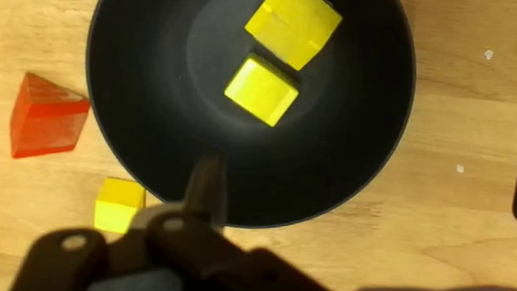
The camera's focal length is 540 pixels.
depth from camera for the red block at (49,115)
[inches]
13.2

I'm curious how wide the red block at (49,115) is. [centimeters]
4.2

